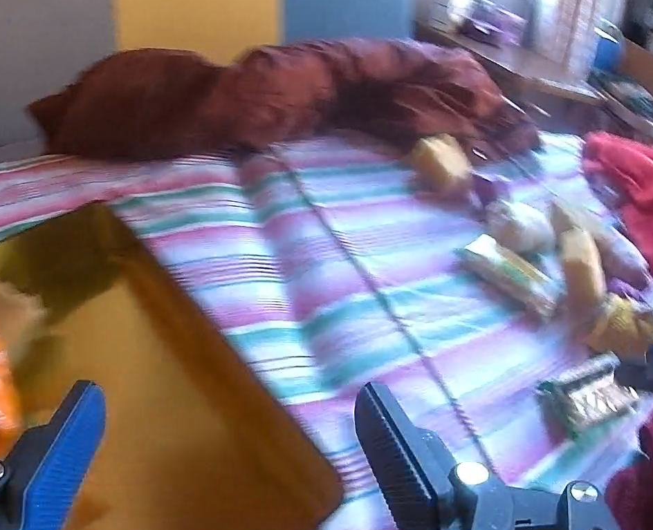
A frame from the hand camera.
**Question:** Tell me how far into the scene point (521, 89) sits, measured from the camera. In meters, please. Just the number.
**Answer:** 0.974

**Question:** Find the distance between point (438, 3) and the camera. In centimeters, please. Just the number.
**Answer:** 114.0

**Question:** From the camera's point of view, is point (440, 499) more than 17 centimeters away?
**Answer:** No

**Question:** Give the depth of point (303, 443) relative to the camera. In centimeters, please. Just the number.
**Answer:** 18.5

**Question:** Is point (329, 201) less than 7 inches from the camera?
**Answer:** No

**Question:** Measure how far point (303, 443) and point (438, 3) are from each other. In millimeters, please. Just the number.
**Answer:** 1370

